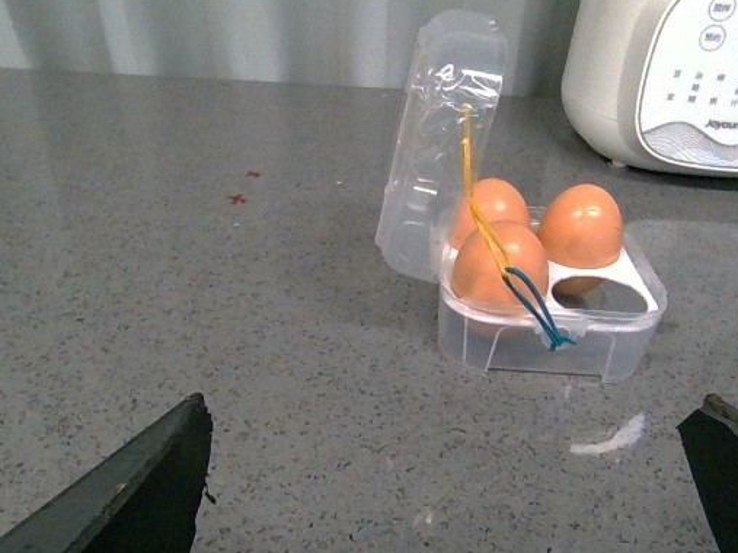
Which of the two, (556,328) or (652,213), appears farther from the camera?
(652,213)

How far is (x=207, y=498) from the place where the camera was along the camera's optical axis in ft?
0.654

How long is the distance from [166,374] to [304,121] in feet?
1.290

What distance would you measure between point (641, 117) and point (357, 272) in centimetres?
26.2

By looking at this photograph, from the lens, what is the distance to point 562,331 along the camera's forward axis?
238 millimetres

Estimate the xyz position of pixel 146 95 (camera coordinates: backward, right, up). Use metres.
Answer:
(-0.660, -0.247, 0.201)

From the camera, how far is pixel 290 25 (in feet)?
2.263

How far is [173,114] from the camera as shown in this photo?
59.6cm

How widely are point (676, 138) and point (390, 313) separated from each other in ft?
0.945

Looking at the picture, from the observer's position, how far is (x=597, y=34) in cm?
46.1

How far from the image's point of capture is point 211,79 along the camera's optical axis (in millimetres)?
729

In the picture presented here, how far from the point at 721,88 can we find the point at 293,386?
0.377 metres

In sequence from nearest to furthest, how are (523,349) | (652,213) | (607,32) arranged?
(523,349) < (652,213) < (607,32)

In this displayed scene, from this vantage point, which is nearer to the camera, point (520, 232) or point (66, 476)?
point (66, 476)

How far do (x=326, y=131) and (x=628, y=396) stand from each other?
396 mm

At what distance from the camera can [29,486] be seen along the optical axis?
0.203 meters

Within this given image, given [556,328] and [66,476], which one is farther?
[556,328]

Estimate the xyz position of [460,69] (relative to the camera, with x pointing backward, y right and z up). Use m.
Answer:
(-0.197, 0.031, 0.070)

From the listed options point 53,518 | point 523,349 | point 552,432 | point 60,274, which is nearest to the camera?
point 53,518

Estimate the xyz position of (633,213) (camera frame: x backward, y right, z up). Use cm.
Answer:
(-41.7, 19.4, 4.6)

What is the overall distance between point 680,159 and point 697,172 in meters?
0.021

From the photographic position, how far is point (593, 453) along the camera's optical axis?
219 mm

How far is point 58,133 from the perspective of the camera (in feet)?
1.740
